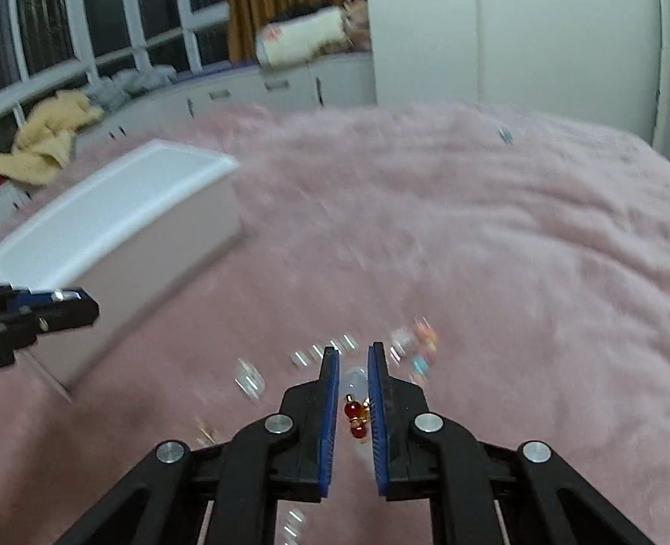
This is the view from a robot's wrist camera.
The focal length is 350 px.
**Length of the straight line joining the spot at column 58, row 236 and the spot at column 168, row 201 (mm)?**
roughly 195 mm

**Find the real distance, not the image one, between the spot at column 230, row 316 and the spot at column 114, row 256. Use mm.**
roughly 124 mm

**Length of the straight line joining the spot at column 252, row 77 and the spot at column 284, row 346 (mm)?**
roughly 1700 mm

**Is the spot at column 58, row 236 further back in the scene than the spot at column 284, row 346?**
yep

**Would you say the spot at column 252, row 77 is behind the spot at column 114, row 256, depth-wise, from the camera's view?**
yep

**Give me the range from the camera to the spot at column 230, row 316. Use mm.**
roughly 319 mm

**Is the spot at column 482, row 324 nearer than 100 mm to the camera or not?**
nope

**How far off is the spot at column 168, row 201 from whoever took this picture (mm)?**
roughly 299 mm

